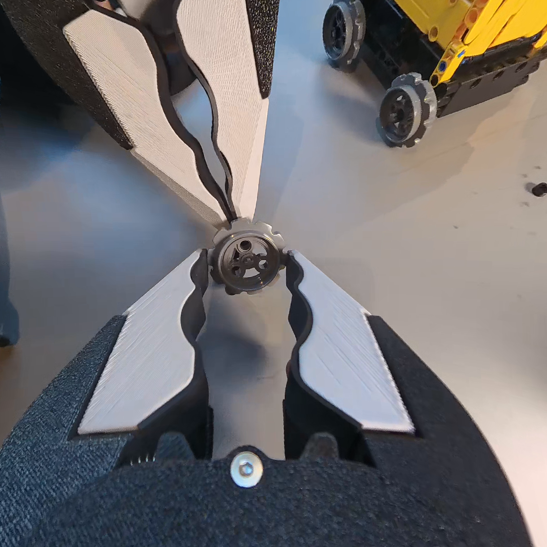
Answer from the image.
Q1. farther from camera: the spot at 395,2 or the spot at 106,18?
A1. spot at 395,2

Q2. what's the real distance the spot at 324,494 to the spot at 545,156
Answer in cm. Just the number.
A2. 24.2

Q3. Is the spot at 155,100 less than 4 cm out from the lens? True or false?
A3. False.

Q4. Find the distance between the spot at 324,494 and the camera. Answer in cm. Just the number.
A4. 4.8

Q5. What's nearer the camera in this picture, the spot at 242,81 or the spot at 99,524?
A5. spot at 99,524

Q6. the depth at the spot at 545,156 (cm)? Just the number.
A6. 19.7

